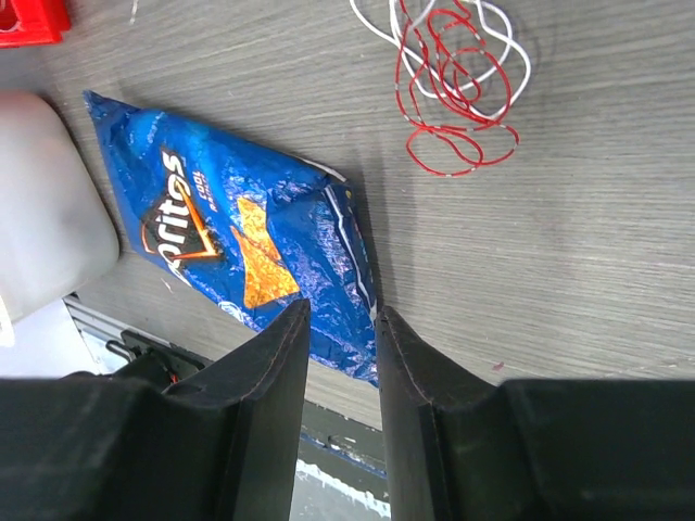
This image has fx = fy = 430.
What is the depth value of point <609, 373>? Roughly is fine.
=> 241 millimetres.
Tell me the distance from the camera to point <207, 308>. Roughly is fine.
=> 478 millimetres.
Taking depth into account, what's the distance between point <667, 21> and point <181, 186>? Roughly is fine.
=> 334 millimetres.
What's the depth of point <645, 21> in this frame? Roughly is fine.
=> 168 millimetres.
Point <297, 360> is how far from point <207, 308>? Roughly is fine.
=> 395 millimetres.
What depth does the camera see point <265, 475> at? Roughly is fine.
=> 74 millimetres.
